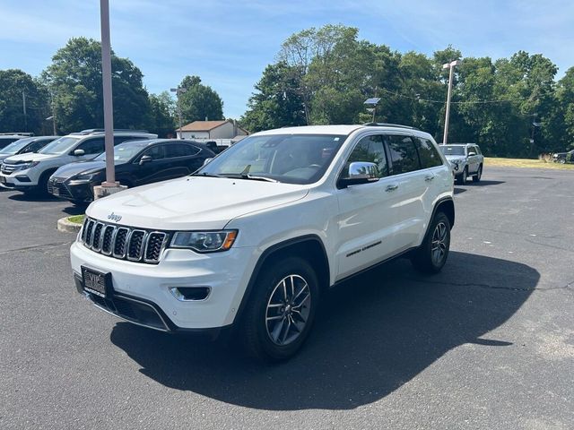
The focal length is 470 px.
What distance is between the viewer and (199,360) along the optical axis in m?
3.73

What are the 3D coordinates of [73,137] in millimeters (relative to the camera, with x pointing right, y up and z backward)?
(-6323, 2293, -13844)

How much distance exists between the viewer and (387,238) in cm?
480

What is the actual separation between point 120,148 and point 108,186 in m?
3.09

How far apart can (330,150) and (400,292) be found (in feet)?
6.59

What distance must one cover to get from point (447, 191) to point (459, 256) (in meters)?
1.44

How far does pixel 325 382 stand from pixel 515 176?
973 inches

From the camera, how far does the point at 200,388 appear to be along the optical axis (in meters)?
3.32

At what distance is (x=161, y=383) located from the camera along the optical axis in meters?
3.37

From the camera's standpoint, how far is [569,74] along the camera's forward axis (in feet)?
190

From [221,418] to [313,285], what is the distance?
1.30m

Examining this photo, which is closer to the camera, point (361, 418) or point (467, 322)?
point (361, 418)

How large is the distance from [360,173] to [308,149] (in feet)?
2.25

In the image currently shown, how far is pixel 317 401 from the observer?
10.3ft

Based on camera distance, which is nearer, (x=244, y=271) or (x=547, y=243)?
(x=244, y=271)

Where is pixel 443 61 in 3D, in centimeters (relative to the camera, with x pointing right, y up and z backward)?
(2115, 2079, -6328)

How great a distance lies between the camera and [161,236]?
3236mm

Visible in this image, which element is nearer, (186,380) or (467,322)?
(186,380)

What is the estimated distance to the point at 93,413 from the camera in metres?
2.99

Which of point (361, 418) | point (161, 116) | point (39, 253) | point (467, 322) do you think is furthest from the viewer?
point (161, 116)

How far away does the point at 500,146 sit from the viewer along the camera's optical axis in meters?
56.7

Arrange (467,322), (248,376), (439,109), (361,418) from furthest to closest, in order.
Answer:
(439,109) > (467,322) > (248,376) > (361,418)

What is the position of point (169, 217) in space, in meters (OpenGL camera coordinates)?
(-0.82, -0.02, -3.28)
